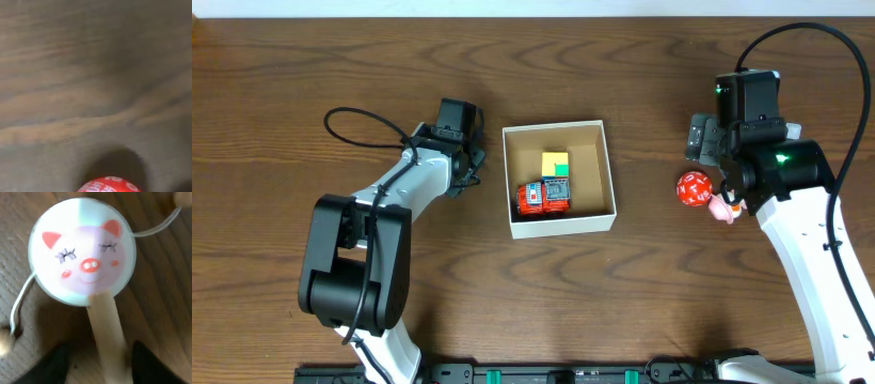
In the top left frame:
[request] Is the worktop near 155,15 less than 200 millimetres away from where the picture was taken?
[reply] No
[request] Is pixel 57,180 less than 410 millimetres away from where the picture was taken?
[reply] Yes
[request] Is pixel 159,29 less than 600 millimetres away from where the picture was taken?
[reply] Yes
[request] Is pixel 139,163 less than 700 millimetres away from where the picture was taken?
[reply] Yes
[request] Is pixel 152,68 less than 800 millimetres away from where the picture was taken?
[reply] Yes
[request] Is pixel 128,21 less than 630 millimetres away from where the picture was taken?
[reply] Yes
